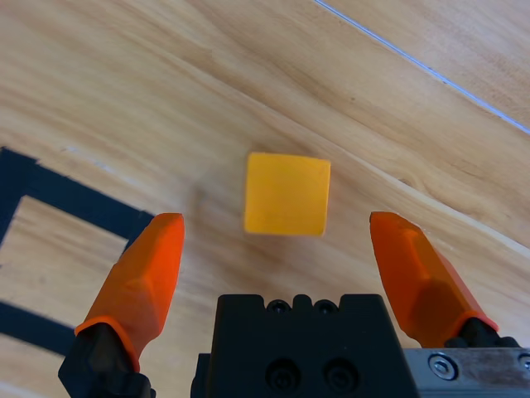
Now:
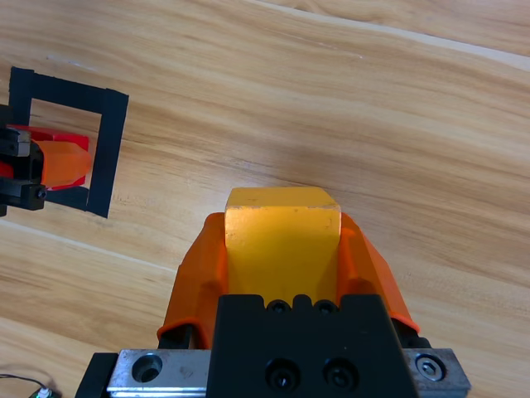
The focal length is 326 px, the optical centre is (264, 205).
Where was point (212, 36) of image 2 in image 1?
hidden
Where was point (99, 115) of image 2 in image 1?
[124, 242]
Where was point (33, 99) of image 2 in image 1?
[26, 198]
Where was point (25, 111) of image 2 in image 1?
[7, 211]
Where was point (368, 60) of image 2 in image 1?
[457, 254]
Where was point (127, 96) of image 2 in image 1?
hidden
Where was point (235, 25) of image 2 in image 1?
[330, 180]
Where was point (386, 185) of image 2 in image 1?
hidden
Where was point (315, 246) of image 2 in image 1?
out of view
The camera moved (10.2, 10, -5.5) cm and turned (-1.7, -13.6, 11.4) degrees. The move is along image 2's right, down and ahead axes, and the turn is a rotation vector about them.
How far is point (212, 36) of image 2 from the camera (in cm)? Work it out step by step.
In image 1: hidden, so can't triangulate
Estimated depth ≈ 24.1 cm
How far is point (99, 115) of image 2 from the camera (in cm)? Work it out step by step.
In image 1: (124, 242)
Lens distortion: small
Corrected for the turn = (124, 242) rotated by (1.7, 13.6, -11.4) degrees = (217, 248)
Shift in y = 248 − 115 = 133 px
Pixels from centre = 248 − 205 = 43 px
Depth = (focal length × move down − pixels from centre × move ahead) / shift = (326 × 10 − 43 × (-5.5)) / 133 = (3260 − (-236.5)) / 133 = 3496.5 / 133 = 26.3 cm
